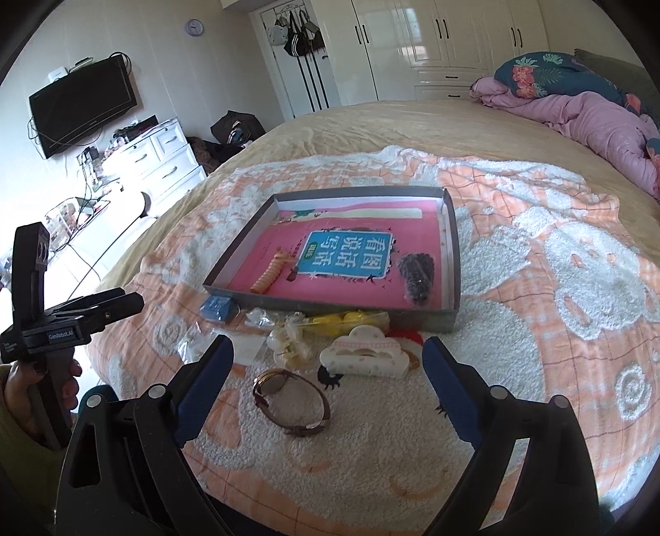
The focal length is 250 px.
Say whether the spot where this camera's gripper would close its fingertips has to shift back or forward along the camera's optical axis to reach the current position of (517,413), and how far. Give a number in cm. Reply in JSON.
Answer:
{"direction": "back", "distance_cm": 7.7}

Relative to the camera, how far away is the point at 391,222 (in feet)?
1.193

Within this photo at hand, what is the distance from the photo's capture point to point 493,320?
0.689 ft

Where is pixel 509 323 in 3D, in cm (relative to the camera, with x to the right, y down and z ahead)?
(17.9, 5.1, 19.9)

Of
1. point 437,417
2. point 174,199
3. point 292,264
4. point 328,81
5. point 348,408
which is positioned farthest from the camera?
point 328,81

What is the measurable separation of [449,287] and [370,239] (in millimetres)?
128

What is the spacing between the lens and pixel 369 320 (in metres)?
0.214

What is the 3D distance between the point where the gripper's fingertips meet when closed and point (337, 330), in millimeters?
100

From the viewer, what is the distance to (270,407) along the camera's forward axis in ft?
0.677

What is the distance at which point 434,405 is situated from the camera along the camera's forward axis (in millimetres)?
177

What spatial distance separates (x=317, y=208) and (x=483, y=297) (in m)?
0.309

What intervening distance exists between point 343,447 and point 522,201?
410 millimetres

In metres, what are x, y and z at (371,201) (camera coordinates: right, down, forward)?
(0.071, -0.115, 0.398)

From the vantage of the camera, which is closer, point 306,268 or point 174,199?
point 306,268

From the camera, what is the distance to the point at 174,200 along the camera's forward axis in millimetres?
1353

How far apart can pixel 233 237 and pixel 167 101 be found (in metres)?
1.956

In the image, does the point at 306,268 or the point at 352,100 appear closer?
the point at 306,268

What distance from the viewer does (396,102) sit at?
1.283m

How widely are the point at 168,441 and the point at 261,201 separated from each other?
0.522 metres

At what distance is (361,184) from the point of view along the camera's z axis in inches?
18.77

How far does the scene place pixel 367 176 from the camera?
0.507m

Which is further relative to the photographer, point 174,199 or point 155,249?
point 174,199

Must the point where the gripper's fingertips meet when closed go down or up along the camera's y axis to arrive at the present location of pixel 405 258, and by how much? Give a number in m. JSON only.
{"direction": "up", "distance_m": 0.051}

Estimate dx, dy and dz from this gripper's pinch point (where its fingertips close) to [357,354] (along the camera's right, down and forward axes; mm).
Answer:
(25, 35, 80)

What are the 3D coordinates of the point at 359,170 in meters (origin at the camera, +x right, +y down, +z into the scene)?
(0.072, -0.226, 0.535)

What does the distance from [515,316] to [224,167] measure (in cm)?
99.4

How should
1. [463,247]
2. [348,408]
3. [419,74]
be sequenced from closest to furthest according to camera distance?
[348,408]
[463,247]
[419,74]
